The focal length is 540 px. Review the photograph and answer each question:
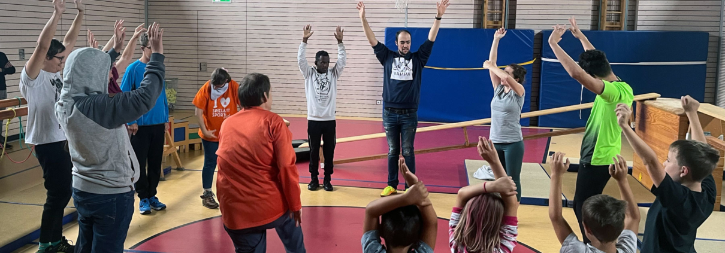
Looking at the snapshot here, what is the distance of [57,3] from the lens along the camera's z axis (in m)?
3.60

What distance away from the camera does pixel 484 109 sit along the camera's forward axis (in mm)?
11438

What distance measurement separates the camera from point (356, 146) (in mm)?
8977

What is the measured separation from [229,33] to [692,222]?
11.6 metres

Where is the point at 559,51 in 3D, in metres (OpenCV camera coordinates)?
(1.35, -0.51, 3.71)

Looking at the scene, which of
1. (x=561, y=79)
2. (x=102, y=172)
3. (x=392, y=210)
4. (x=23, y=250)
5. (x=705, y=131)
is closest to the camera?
(x=392, y=210)

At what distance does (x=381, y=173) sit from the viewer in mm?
7145

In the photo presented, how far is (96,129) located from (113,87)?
2.32 metres

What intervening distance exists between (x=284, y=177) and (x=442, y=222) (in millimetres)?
2404

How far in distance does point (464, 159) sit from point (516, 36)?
164 inches

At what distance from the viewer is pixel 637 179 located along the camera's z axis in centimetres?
670

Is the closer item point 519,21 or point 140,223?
point 140,223

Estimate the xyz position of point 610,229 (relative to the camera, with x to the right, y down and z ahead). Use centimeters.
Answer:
(108, 45, 237)

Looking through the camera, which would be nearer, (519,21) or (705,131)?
(705,131)

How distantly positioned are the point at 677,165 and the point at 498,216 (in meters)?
0.97

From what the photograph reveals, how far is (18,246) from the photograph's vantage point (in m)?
4.35

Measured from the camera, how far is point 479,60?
11188 mm

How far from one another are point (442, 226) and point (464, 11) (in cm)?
793

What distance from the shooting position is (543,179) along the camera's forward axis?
653 cm

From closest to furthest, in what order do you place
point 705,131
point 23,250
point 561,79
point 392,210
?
point 392,210 < point 23,250 < point 705,131 < point 561,79

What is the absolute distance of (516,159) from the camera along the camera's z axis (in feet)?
16.2

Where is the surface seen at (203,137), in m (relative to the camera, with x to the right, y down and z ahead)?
(-1.58, 0.11, 5.41)

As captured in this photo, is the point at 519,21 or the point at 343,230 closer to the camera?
the point at 343,230
